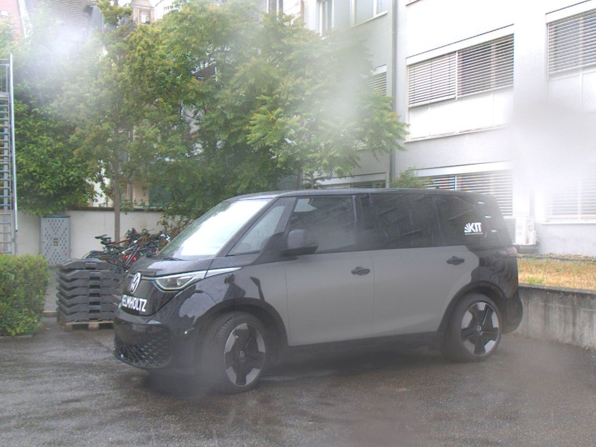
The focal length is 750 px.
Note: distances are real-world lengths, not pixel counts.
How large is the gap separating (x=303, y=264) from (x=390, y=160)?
15321 millimetres

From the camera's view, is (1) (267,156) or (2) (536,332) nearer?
(2) (536,332)

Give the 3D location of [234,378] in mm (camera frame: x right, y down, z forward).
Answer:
(-584, 1360, 6932)

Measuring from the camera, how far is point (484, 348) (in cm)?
852

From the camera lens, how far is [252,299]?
703 centimetres

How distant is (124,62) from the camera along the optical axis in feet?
62.4

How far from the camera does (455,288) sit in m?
8.24

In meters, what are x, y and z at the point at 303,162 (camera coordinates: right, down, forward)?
(0.14, -1.39, 18.12)

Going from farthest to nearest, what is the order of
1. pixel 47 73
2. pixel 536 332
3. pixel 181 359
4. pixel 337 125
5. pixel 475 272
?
pixel 47 73
pixel 337 125
pixel 536 332
pixel 475 272
pixel 181 359

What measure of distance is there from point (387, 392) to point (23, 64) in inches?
737

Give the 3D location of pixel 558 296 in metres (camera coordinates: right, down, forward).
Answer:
(3.34, 0.89, 9.56)

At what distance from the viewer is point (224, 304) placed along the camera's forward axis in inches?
270

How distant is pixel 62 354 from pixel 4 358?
157 centimetres

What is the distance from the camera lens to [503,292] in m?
8.86

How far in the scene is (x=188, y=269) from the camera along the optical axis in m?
6.90

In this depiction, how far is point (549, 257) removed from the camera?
15507mm

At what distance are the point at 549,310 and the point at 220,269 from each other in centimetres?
486

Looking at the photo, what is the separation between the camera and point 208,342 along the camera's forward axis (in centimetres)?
701

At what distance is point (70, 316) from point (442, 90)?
12.7 meters

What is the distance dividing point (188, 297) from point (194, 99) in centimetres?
1326

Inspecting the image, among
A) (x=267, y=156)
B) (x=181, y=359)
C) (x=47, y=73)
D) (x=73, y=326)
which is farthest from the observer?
(x=47, y=73)

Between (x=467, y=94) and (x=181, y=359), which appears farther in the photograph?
(x=467, y=94)

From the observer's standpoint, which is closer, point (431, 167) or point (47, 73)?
point (431, 167)
